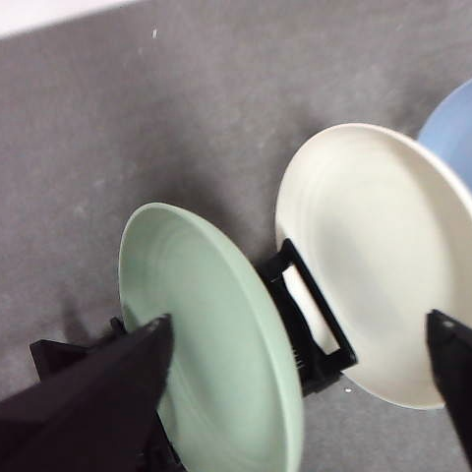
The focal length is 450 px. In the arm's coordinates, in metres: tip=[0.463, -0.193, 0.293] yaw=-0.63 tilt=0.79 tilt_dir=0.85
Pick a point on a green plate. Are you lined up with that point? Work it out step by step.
Green plate: at (230, 407)
Where the gripper would land if lowered straight down: (284, 382)
Gap right in the picture ≈ -0.029 m
Gap up in the picture ≈ -0.005 m
Picture right, in the arm's axes = (cos(yaw), sin(yaw)) = (cos(-0.63), sin(-0.63)) = (0.808, -0.589)
Picture up, in the arm's axes = (-sin(yaw), cos(yaw)) = (0.589, 0.808)
Move = gap right × picture right + gap up × picture up = -0.029 × (0.808, -0.589) + (-0.005) × (0.589, 0.808) = (-0.026, 0.013) m
Goal = tip + move = (0.463, -0.193) + (-0.026, 0.013) = (0.437, -0.180) m
Distance to move = √((-0.026)² + 0.013²) = 0.029 m
Lined up (within 0.02 m)? 0.029 ≥ 0.02, so no
